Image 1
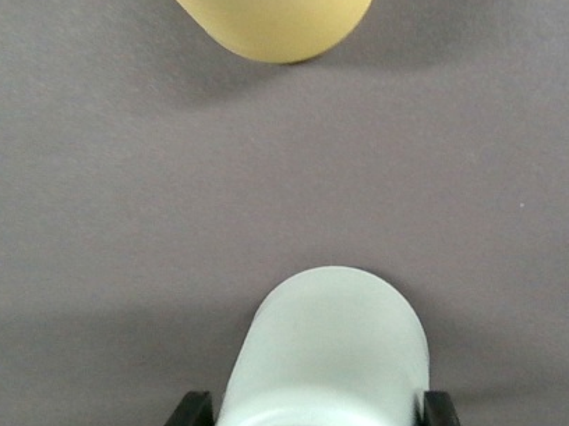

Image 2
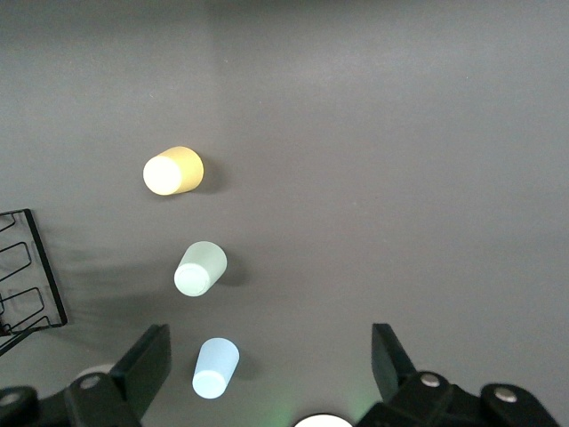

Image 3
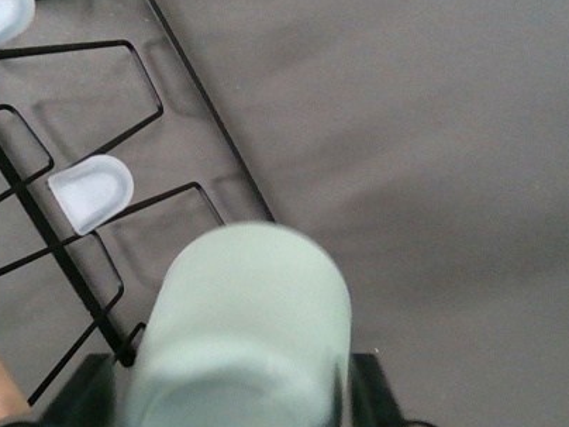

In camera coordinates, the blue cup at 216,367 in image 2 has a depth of 587 mm.
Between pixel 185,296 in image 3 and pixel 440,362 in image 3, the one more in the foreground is pixel 185,296 in image 3.
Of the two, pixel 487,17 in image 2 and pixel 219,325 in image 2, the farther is pixel 219,325 in image 2.
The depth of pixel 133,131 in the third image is 312 mm.
